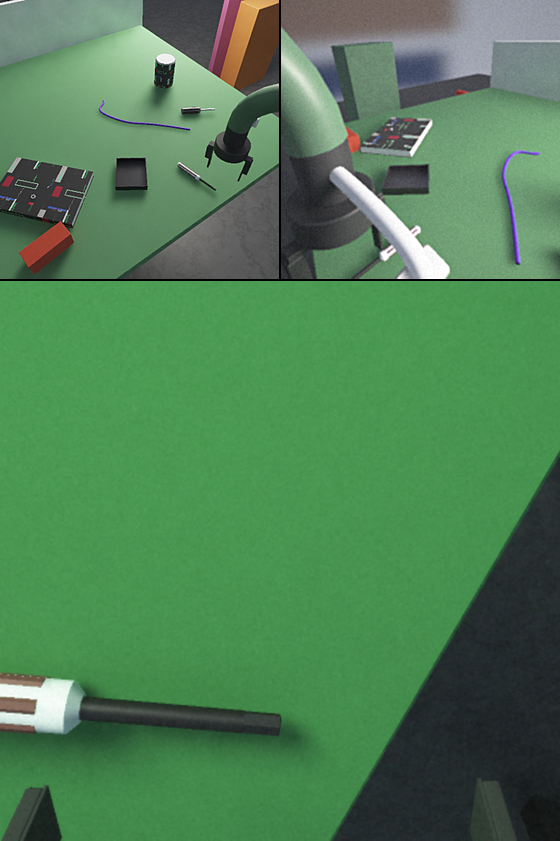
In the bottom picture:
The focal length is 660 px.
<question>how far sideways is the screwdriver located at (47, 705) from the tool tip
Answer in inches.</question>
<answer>left: 2.3 inches</answer>
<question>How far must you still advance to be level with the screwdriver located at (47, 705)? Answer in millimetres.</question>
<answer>42 millimetres</answer>
